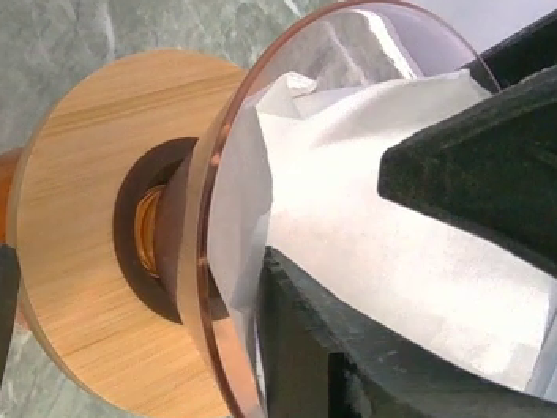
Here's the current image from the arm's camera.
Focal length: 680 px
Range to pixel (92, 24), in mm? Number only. 356
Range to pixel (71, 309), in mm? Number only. 190
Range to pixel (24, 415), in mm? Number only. 314
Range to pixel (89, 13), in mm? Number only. 356
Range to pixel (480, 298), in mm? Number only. 172
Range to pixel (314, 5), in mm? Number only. 465
